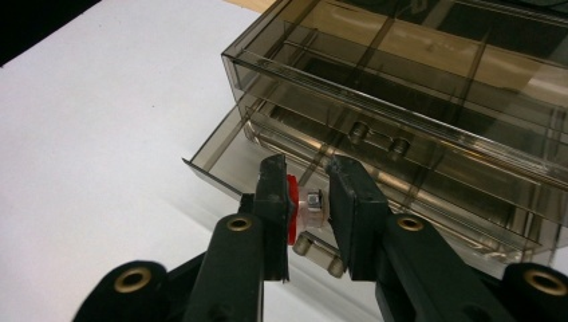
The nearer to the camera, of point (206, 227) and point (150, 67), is point (206, 227).
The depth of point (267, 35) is 9in.
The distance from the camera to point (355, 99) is 7in.
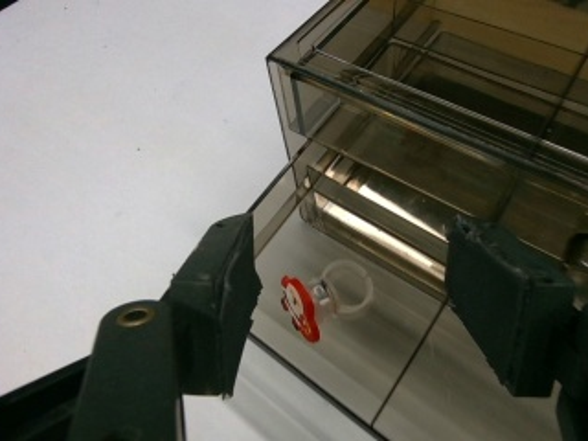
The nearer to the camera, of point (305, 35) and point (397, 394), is point (305, 35).
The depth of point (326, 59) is 5in.
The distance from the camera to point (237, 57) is 11in.
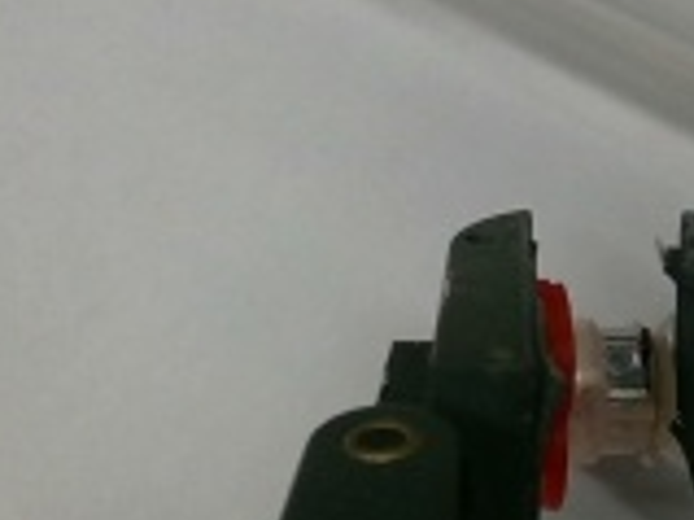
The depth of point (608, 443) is 4in.
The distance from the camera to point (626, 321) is 5in.
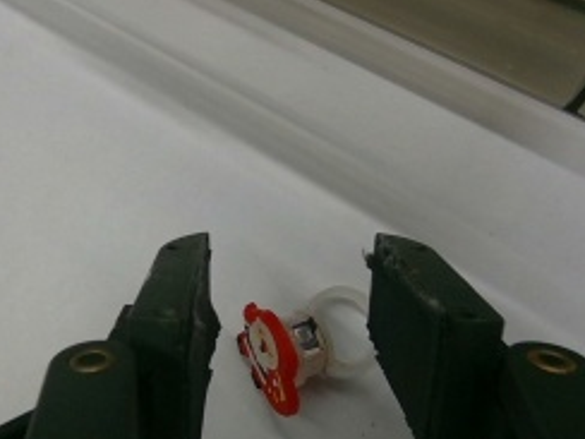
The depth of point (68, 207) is 6in.
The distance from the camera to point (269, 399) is 4in.
